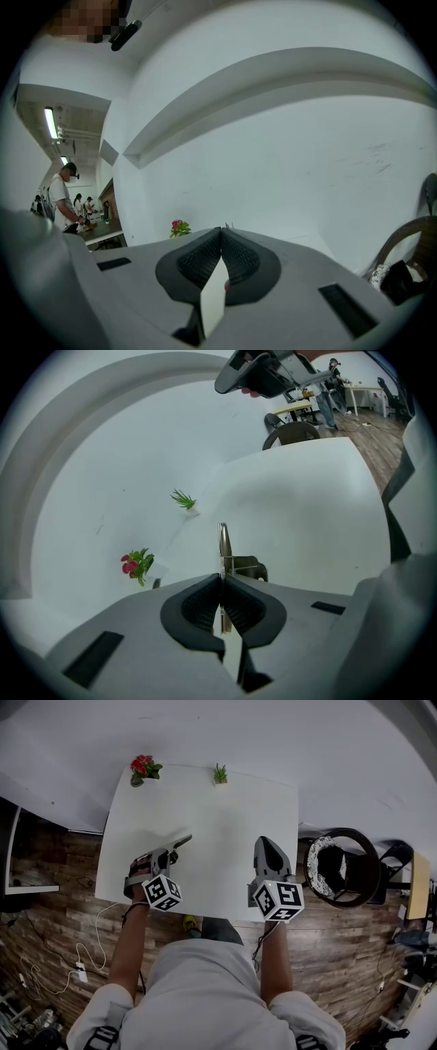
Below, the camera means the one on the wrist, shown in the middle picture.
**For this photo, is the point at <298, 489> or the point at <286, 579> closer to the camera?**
The point at <286, 579>.

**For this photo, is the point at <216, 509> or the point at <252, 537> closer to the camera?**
The point at <252, 537>.

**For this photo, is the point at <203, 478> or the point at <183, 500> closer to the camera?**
The point at <183, 500>.

